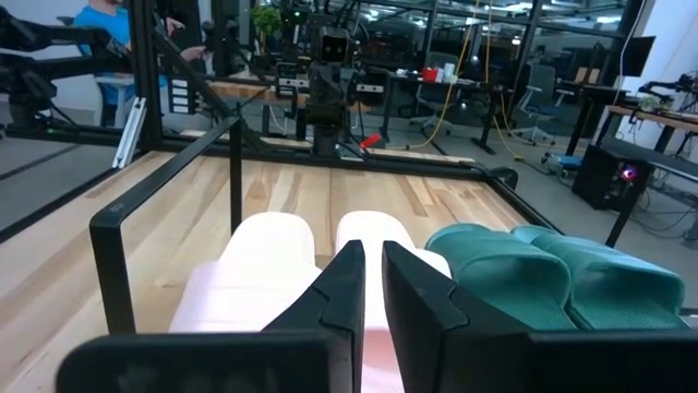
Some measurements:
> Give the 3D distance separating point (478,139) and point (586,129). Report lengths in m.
1.180 m.
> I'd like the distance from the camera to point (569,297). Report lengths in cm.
29.4 cm.
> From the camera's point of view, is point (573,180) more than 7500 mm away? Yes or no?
No.
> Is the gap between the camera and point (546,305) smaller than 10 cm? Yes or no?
No.
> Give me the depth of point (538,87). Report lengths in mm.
4454 mm.
